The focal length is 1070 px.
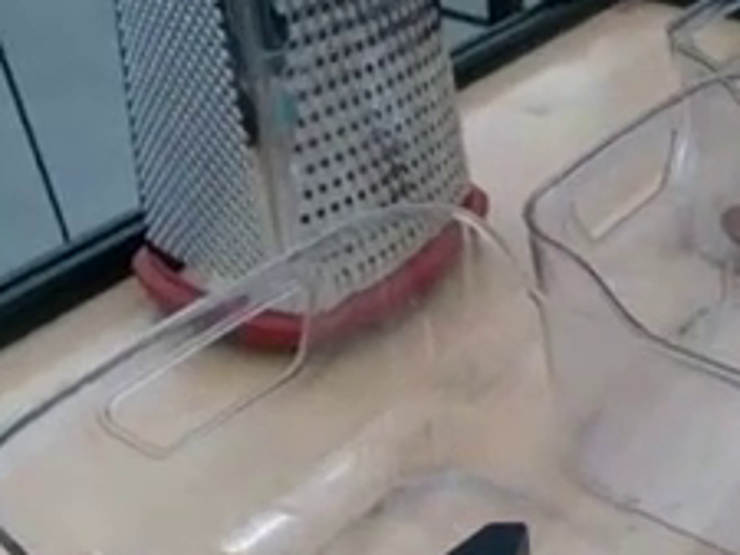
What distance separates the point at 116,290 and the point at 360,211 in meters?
0.13

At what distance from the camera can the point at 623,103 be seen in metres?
0.67

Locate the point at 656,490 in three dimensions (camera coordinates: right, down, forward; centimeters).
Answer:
(10.6, 8.0, 38.5)

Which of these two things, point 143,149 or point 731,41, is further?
point 731,41

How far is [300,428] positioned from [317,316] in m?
0.05

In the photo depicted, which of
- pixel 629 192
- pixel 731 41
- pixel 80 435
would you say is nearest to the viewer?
pixel 80 435

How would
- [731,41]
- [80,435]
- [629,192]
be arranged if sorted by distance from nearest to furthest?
[80,435], [629,192], [731,41]

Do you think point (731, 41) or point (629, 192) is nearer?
point (629, 192)

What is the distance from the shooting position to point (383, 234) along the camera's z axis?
48.0cm

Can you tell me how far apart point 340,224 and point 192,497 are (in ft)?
0.41

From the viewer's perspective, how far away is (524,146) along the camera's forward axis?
63.1 centimetres

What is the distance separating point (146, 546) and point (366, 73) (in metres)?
0.20

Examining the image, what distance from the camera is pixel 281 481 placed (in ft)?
1.36

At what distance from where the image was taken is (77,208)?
254.0 centimetres

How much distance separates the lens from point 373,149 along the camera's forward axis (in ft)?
1.52

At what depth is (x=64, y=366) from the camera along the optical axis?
1.616 feet

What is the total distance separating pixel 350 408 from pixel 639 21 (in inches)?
18.45

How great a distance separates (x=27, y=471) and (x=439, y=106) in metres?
0.23

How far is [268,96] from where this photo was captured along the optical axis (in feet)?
1.39

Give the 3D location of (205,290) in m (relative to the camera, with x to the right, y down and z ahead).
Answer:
(-0.066, 0.007, 0.482)

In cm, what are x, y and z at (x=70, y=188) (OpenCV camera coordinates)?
(-64.2, -19.0, 261.7)

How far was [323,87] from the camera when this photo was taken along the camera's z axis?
0.43 m

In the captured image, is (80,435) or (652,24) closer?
(80,435)
